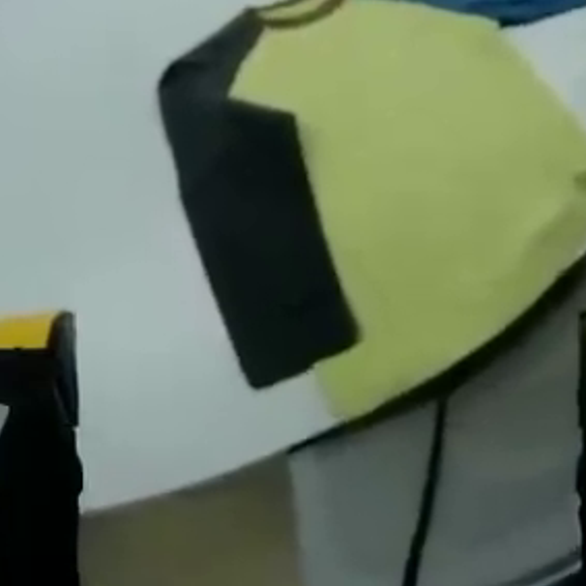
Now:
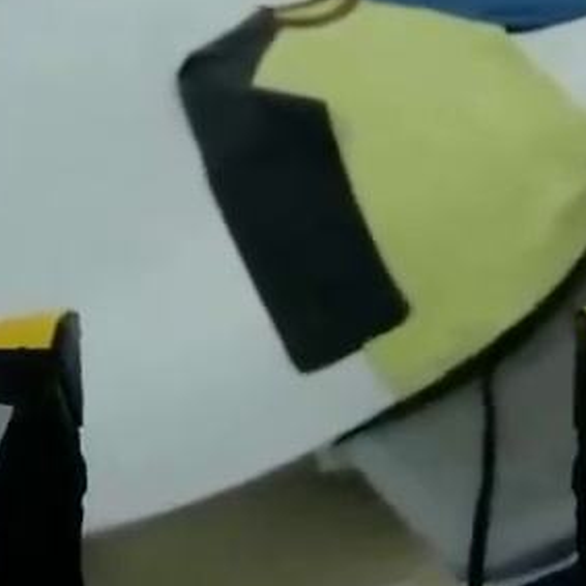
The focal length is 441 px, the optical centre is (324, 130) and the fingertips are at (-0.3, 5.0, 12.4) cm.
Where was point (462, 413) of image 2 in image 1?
[408, 438]
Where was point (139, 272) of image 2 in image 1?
[116, 283]
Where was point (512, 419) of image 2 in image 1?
[461, 447]
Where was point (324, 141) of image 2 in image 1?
[291, 157]
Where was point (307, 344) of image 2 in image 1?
[260, 362]
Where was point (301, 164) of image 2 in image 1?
[268, 181]
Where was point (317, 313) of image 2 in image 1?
[272, 332]
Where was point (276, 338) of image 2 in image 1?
[232, 354]
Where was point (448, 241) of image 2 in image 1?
[409, 263]
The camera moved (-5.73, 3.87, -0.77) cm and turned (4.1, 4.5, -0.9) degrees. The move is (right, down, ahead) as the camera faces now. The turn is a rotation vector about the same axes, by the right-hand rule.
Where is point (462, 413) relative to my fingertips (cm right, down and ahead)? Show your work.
In image 1: (408, 438)
Lens distortion: too large to triangulate
Depth ≈ 23.1 cm
Right of the camera ≈ 8.9 cm
Down from the camera ≈ 18.2 cm
From the fingertips = (right, down, depth) − fingertips = (8.9, 18.2, 23.1) − (-0.3, 5.0, 12.4) = (9.2, 13.2, 10.7) cm
Is that point where the fingertips would close? no
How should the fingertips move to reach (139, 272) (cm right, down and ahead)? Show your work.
In image 1: (116, 283)
Lens distortion: too large to triangulate
Depth ≈ 29.9 cm
Right of the camera ≈ -13.9 cm
Down from the camera ≈ 10.7 cm
From the fingertips = (right, down, depth) − fingertips = (-13.9, 10.7, 29.9) − (-0.3, 5.0, 12.4) = (-13.6, 5.7, 17.5) cm
Is that point where the fingertips would close? no
